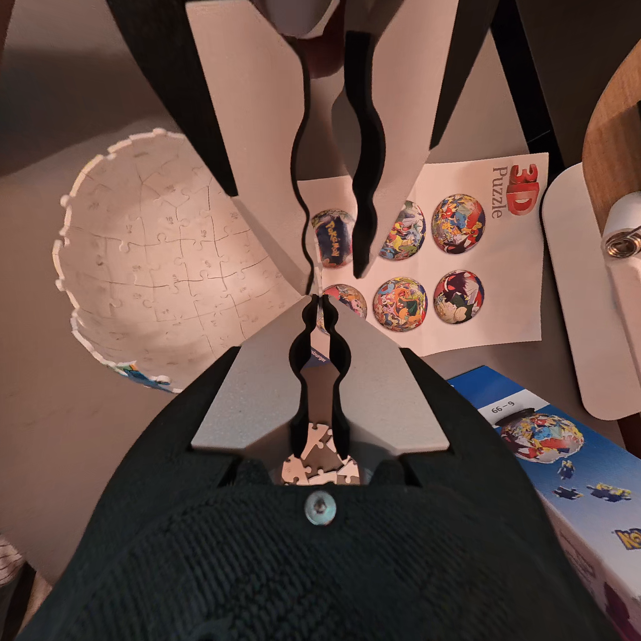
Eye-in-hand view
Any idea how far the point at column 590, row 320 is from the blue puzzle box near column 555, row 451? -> 152 millimetres
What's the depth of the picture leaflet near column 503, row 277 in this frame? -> 223 millimetres
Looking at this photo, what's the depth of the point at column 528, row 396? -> 183 millimetres
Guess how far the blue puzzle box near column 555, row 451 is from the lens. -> 142 millimetres
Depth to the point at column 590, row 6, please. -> 185 millimetres
